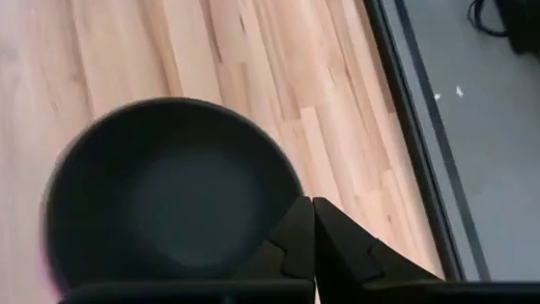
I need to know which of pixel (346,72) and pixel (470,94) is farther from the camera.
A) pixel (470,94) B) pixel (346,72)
A
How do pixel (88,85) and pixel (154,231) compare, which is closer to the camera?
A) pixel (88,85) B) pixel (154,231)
B
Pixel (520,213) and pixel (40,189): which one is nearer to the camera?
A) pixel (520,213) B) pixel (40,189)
B
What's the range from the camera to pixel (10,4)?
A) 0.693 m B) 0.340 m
B
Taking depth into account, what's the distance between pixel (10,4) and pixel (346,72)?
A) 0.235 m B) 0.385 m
B
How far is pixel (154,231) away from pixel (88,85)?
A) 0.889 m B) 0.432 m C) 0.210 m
C
